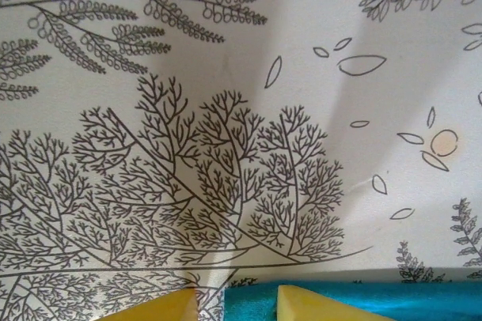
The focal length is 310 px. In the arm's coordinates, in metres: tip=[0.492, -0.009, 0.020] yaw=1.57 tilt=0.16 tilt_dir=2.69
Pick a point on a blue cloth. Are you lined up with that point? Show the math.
Blue cloth: at (444, 310)
Where the gripper would land: (237, 302)
Gap right in the picture ≈ 0.067 m
Gap up in the picture ≈ -0.007 m
Picture right, in the arm's axes = (cos(yaw), sin(yaw)) = (cos(1.57), sin(1.57)) = (0.001, 1.000)
Picture up, in the arm's axes = (-sin(yaw), cos(yaw)) = (-1.000, 0.001)
Move = gap right · picture right + gap up · picture up = 0.067 · (0.001, 1.000) + (-0.007) · (-1.000, 0.001) = (0.007, 0.067) m
New position = tip + move = (0.492, -0.009) + (0.007, 0.067) = (0.499, 0.058) m
Distance to move = √(0.007² + 0.067²) = 0.067 m
Lined up (within 0.02 m)? 0.067 ≥ 0.02, so no
